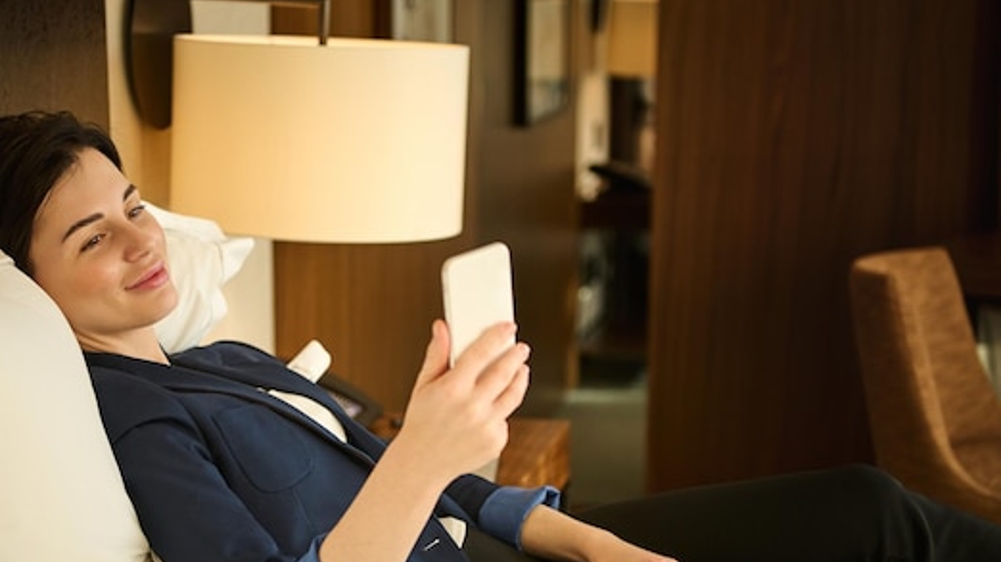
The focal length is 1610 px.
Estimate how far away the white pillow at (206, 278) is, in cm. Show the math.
Edges: (175, 213), (175, 352)
Physical span ≈ 17.5 cm
Apparent span = 352 - 213 = 139 px
Depth = focal length * physical span / apparent span = 1610 * 17.5 / 139 = 202.7 cm
